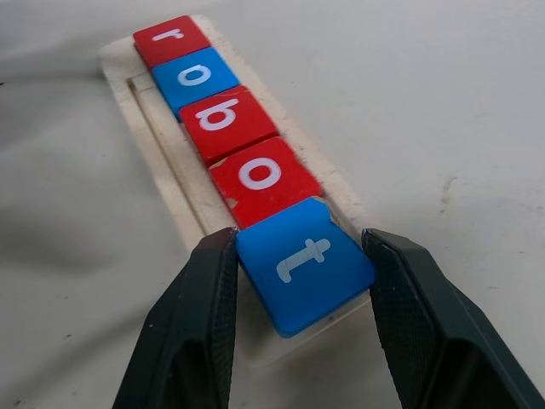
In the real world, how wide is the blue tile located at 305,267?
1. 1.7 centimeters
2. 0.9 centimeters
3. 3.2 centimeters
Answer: 3. 3.2 centimeters
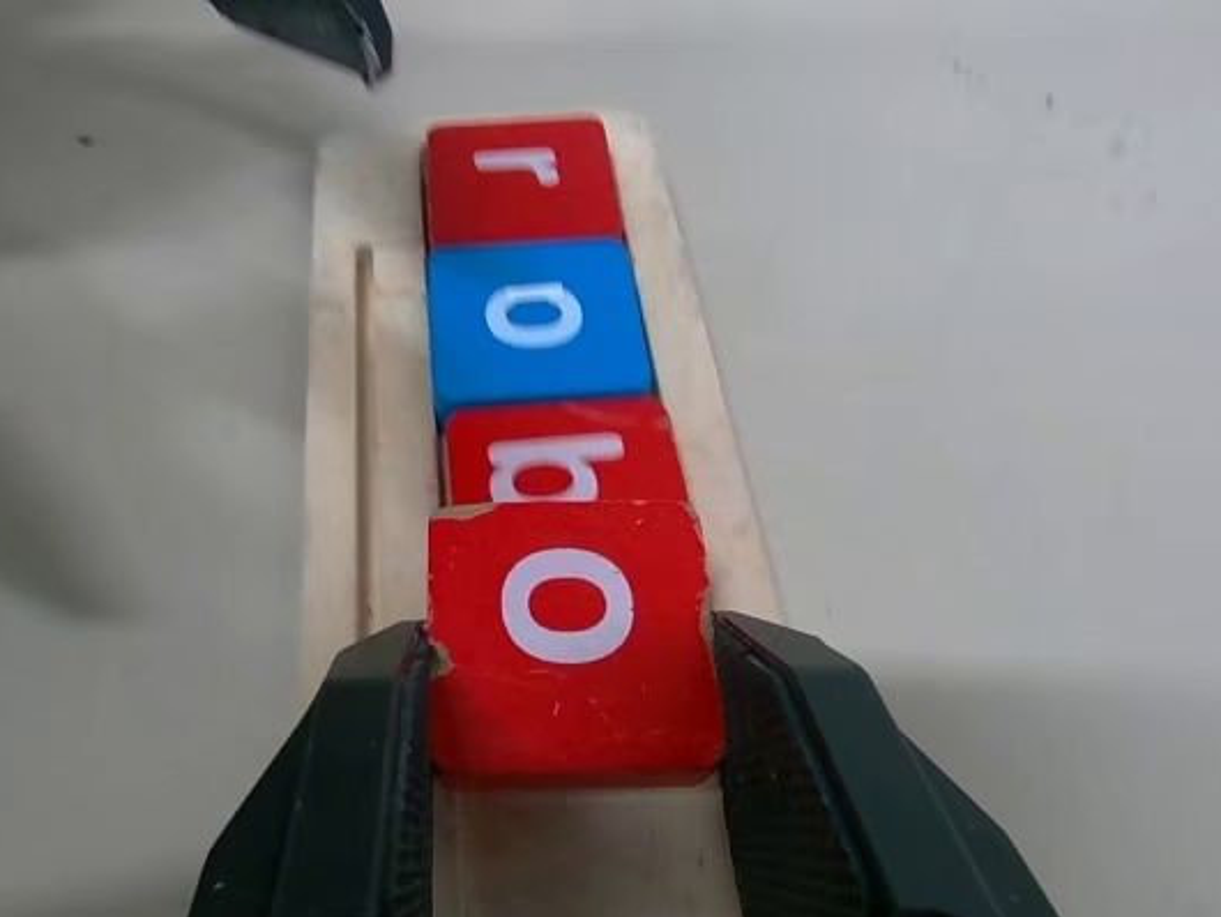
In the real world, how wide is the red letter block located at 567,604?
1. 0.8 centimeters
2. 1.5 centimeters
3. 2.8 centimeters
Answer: 3. 2.8 centimeters
